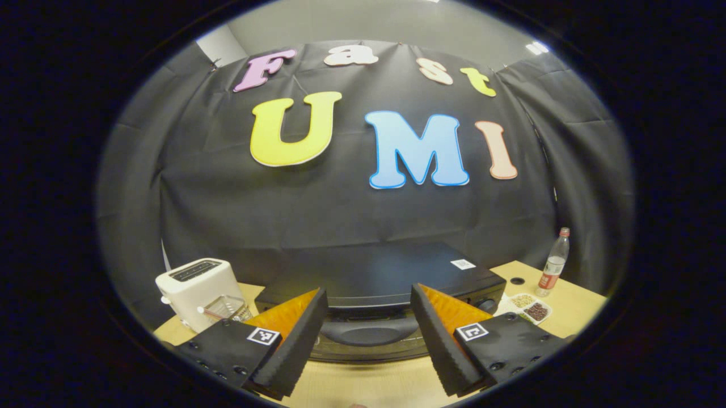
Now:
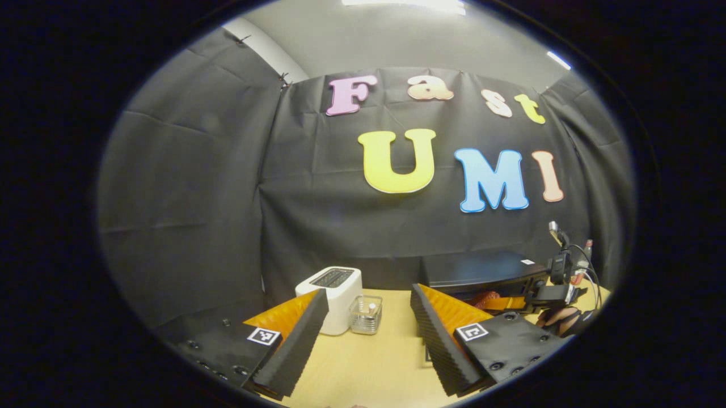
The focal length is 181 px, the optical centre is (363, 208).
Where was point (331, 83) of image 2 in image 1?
[250, 61]
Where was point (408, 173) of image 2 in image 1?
[298, 141]
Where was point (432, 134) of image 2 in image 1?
[337, 96]
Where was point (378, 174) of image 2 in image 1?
[264, 144]
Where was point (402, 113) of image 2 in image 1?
[311, 79]
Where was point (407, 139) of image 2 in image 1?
[306, 103]
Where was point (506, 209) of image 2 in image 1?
[437, 186]
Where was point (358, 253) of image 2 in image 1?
[242, 243]
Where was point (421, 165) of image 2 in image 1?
[316, 130]
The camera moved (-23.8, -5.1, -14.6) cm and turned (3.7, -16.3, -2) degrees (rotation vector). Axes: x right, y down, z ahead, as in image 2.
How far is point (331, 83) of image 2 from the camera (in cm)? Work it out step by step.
In image 1: (250, 61)
Lens distortion: too large to triangulate
Depth ≈ 94.2 cm
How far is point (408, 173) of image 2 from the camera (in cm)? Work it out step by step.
In image 1: (298, 141)
Lens distortion: too large to triangulate
Depth ≈ 75.2 cm
